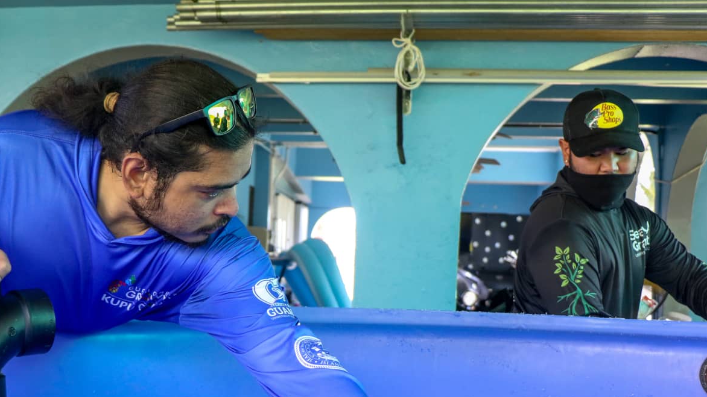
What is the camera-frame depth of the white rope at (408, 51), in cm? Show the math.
Edges: (406, 13), (410, 91)
True size across the view ≈ 36.9 cm
Size in pixels = √((410 − 406)² + (91 − 13)²) = 78 px
Focal length ≈ 780 px
Distance = focal length × true size / size in pixels = 780 × 36.9 / 78 = 369.0 cm
